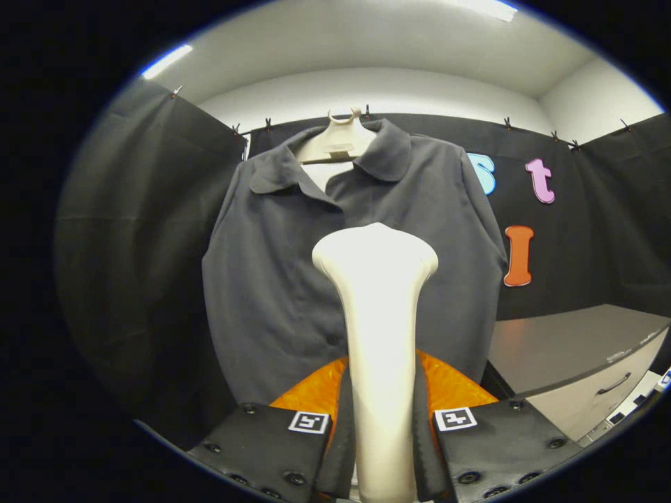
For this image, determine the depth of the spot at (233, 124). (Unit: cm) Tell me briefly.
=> Looking through the camera, the spot at (233, 124) is about 130.2 centimetres away.
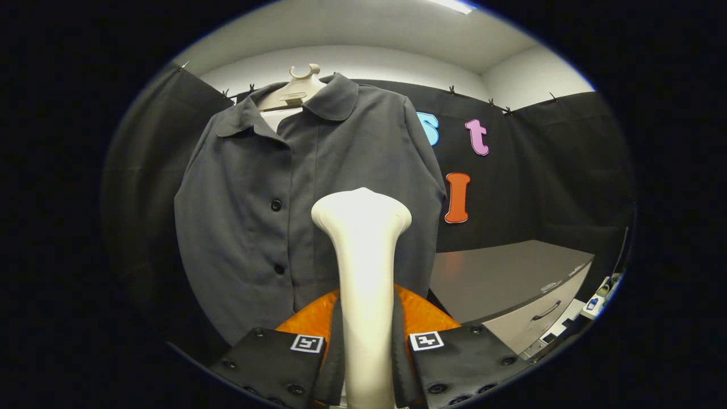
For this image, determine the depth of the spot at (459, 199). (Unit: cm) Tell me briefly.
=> Looking through the camera, the spot at (459, 199) is about 103.7 centimetres away.
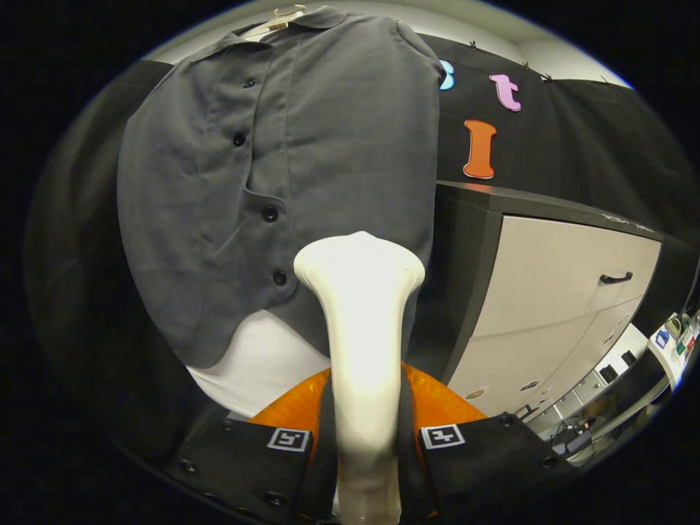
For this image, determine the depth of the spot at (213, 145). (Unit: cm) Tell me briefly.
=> Looking through the camera, the spot at (213, 145) is about 21.3 centimetres away.
